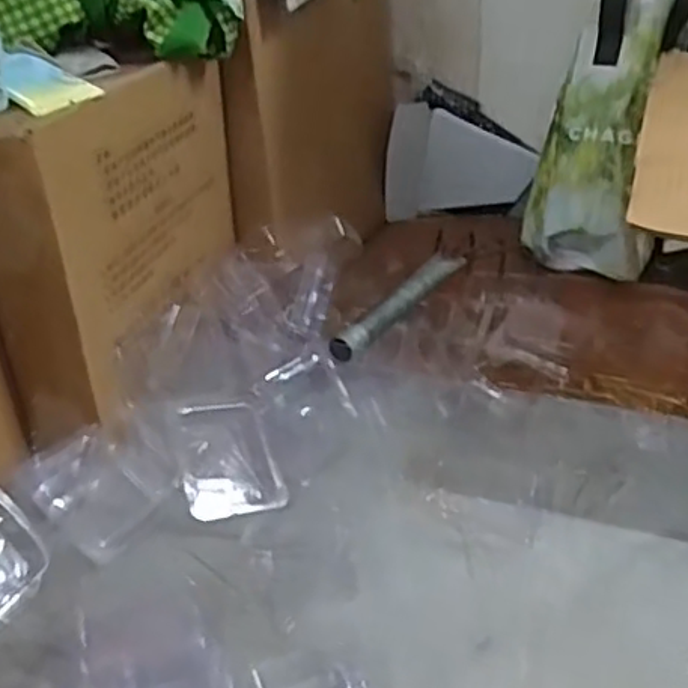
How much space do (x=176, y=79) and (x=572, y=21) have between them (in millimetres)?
514

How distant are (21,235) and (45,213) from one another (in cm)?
3.0

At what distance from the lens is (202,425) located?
2.041ft

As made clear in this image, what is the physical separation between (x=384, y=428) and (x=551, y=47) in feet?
1.90

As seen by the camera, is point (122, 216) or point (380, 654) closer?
point (380, 654)

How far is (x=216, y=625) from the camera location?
1.683 feet

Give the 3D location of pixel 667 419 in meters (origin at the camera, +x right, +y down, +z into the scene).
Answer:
(0.262, 0.061, 0.692)

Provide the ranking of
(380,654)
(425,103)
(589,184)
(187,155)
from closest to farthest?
(380,654)
(187,155)
(589,184)
(425,103)

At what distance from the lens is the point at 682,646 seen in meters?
0.51

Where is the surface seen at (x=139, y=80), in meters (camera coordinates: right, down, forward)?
(-0.157, -0.203, 0.638)

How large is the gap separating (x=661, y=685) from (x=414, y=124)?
2.346ft

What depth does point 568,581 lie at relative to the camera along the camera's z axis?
1.813ft

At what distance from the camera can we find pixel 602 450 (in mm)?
662

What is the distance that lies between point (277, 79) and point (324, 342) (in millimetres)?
269

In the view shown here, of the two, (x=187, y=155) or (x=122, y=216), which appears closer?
(x=122, y=216)

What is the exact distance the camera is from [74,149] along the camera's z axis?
0.56 m

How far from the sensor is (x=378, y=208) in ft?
3.46

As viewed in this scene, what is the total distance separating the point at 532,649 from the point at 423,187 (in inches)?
26.87

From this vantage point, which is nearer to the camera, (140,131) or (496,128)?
(140,131)

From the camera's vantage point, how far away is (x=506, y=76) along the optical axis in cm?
102.3

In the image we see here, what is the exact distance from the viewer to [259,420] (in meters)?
0.64

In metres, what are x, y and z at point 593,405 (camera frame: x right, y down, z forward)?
(0.210, 0.052, 0.716)

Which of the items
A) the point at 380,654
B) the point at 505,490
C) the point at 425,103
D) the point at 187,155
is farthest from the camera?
the point at 425,103
